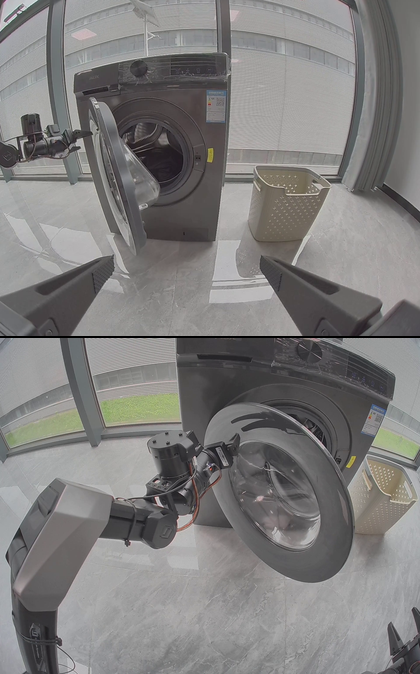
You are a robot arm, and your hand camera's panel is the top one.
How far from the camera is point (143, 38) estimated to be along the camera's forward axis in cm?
97.3

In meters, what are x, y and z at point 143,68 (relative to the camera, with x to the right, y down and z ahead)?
(-0.208, -0.336, 0.444)

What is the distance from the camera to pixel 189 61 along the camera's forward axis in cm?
45.9

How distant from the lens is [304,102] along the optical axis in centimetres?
126.3

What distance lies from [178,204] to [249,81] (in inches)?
41.70

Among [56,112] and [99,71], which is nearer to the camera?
[99,71]

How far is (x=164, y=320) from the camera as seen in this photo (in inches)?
15.56

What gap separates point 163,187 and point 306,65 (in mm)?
1489

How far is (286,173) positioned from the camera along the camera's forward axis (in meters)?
0.908

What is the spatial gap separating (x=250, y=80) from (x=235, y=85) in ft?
0.406

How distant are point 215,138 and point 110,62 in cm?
122.0

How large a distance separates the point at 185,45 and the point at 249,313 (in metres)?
1.640

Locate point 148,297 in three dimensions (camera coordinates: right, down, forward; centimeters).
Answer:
(-22.3, 51.0, 47.0)

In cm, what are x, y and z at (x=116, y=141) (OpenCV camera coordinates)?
(-17.1, -5.1, 25.7)

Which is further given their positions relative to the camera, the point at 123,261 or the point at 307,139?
the point at 307,139

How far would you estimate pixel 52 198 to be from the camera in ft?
3.127

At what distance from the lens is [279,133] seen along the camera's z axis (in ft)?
4.463

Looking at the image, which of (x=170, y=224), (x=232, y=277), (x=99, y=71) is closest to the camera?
(x=99, y=71)

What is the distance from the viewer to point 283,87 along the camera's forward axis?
1191mm

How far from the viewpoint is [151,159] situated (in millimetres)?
712

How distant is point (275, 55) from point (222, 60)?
94.7 cm

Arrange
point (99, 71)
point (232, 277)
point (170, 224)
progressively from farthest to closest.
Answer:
point (170, 224)
point (232, 277)
point (99, 71)

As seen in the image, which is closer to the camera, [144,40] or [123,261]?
[123,261]
